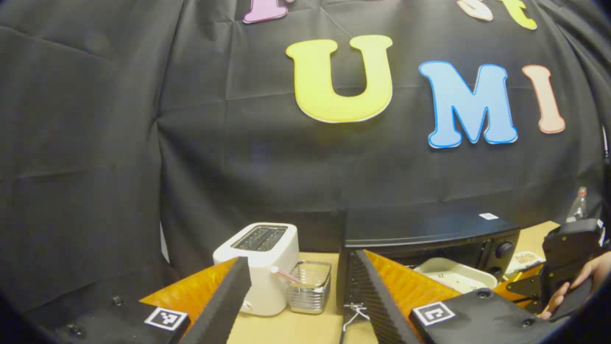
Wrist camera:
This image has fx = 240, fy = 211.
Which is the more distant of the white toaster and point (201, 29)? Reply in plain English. It would be point (201, 29).
